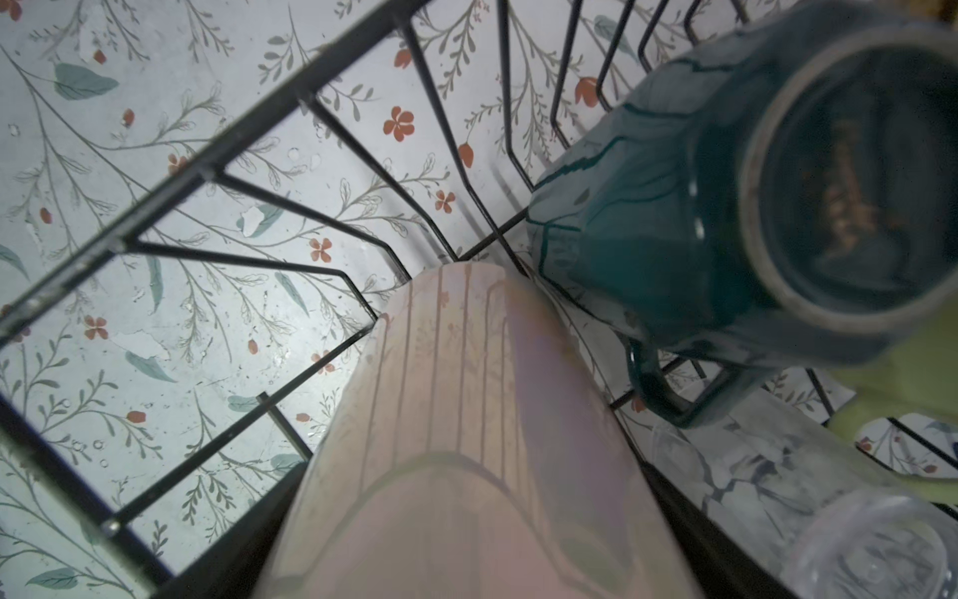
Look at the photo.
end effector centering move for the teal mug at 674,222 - 3.9 cm to the right / 7.0 cm up
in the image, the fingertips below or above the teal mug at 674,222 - below
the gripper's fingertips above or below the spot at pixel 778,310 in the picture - below
